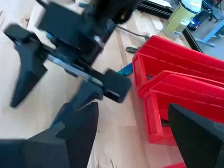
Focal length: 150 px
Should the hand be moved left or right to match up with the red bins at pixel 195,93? Right.
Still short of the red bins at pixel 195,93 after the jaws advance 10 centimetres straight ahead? Yes.
